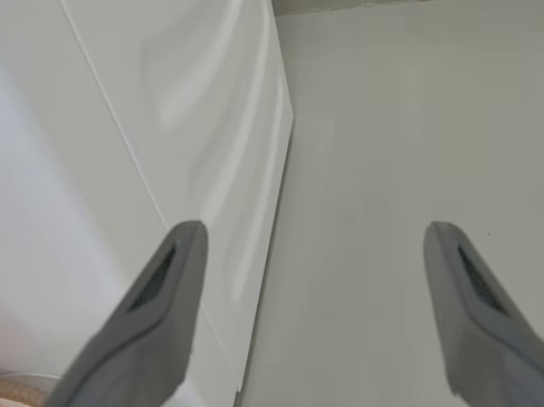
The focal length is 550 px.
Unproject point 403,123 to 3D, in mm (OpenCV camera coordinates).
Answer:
(180, -111, 750)

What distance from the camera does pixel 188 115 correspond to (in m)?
0.39

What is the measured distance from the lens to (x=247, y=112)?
0.54 m

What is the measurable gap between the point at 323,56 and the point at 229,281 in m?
0.56

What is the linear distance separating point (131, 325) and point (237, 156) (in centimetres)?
42.7

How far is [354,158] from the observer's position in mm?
711

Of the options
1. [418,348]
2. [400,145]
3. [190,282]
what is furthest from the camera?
[400,145]

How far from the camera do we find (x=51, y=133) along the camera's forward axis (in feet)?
0.78

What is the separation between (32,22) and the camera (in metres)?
0.23

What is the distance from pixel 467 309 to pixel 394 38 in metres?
0.90

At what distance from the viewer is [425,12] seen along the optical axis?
963 millimetres

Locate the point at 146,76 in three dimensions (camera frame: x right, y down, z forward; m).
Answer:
(-0.074, -0.075, 0.324)

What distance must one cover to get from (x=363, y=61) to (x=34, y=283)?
69.2 centimetres

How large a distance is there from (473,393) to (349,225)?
0.55m

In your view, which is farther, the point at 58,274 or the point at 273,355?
the point at 273,355

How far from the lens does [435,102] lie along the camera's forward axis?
77.1 centimetres

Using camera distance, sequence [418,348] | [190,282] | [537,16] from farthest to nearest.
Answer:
[537,16] → [418,348] → [190,282]

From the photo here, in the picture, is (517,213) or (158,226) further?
(517,213)

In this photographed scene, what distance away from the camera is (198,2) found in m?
0.41

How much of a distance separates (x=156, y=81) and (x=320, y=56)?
623 mm

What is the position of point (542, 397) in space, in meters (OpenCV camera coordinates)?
(0.035, 0.025, 0.069)

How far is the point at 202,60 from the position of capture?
1.375 feet
